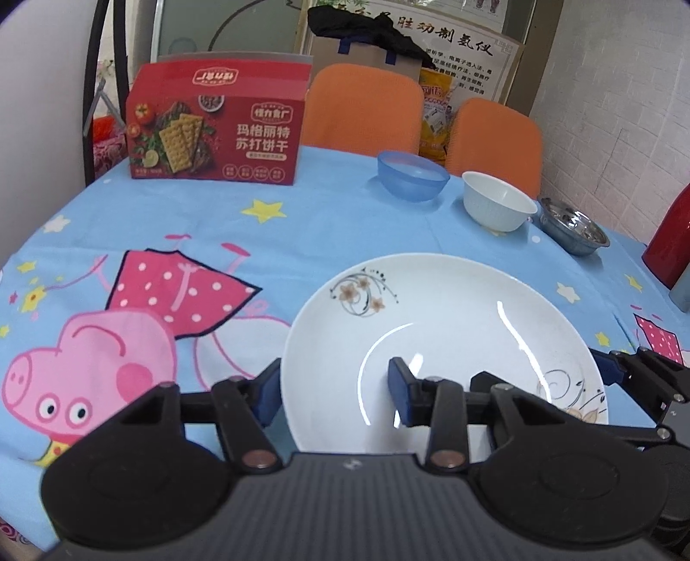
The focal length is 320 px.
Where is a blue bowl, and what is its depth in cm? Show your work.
Position in the image: (413, 178)
Edge pixels: (377, 165), (442, 189)
Apparent size = √((442 - 377)² + (189 - 165)²) = 69 px
Actual size ≈ 8.4 cm
Distance from the camera = focal length · actual size / apparent size = 320 · 8.4 / 69 = 39.0 cm
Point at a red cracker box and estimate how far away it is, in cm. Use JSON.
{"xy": [199, 118], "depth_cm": 29.5}
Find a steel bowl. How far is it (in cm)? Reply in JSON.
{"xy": [566, 232], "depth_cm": 38.0}
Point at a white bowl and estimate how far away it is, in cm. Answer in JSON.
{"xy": [494, 203], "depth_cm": 34.9}
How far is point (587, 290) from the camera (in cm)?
33.5
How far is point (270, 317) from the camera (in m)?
0.210
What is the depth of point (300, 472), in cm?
5.6
